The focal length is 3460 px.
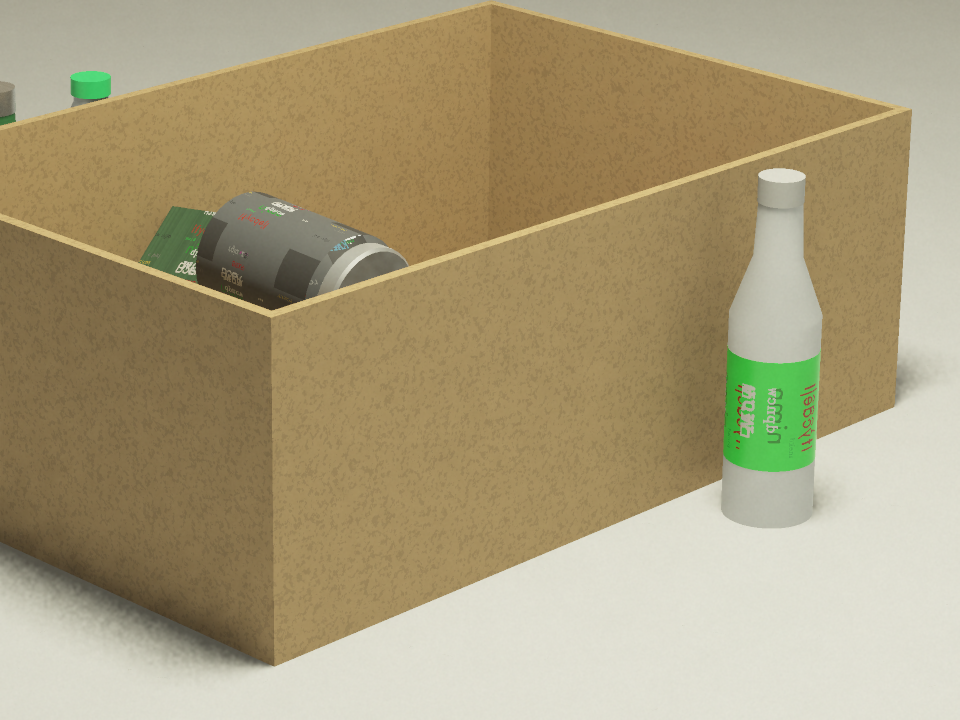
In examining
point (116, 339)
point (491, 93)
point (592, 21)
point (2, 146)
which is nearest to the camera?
point (116, 339)

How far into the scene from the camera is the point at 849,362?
94.49 inches

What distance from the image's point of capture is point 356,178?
8.416ft

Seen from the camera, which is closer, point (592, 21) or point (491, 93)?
point (491, 93)

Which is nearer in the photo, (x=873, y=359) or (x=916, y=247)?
(x=873, y=359)

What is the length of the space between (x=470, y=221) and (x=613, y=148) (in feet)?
0.503

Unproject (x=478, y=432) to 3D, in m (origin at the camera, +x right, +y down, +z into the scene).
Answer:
(-0.001, 0.045, 2.129)

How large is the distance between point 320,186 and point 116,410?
0.484 meters

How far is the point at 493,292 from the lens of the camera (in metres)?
2.106

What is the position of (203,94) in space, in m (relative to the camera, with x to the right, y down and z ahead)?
(-0.194, -0.186, 2.430)

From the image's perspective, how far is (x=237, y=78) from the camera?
96.47 inches

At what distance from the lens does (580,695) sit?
2.018 meters

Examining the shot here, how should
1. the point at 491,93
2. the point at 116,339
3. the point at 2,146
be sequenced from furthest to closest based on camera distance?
the point at 491,93 → the point at 2,146 → the point at 116,339

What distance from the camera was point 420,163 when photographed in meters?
2.612

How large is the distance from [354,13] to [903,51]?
54.5cm

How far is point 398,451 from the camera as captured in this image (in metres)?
2.080

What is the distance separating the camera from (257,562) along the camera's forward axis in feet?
6.676

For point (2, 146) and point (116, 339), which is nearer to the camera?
point (116, 339)

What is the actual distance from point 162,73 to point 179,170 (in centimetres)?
81.1

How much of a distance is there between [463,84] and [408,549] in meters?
0.609

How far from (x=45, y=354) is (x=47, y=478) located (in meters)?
0.083

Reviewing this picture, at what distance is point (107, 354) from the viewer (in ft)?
6.844

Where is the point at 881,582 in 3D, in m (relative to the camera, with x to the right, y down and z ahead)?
(0.252, 0.140, 2.173)
